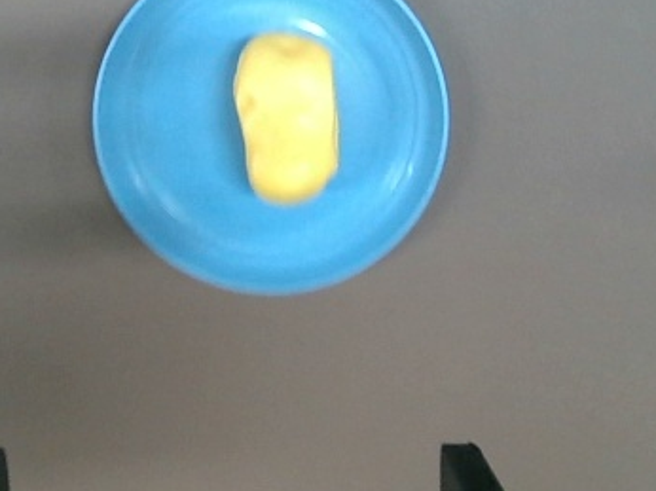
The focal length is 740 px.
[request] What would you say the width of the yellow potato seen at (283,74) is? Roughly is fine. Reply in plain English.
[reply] Probably around 5 centimeters.
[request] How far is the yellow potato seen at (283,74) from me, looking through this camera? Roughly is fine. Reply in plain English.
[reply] Approximately 38 centimeters.
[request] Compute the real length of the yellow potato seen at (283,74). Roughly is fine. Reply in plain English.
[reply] Around 9 centimeters, longest side.
